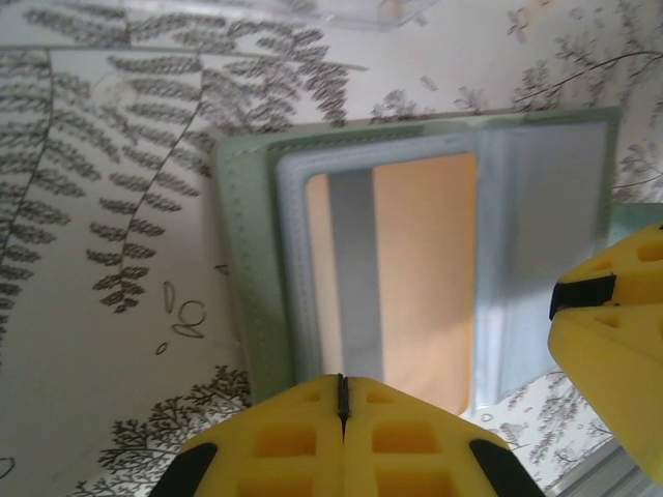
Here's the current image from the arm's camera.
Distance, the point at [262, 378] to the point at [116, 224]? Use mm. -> 50 millimeters
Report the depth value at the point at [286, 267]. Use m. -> 0.095 meters
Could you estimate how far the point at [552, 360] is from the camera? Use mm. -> 173 millimeters
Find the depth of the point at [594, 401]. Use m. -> 0.102 meters
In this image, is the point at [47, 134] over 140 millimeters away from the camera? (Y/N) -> N
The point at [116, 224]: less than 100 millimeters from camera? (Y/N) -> Y
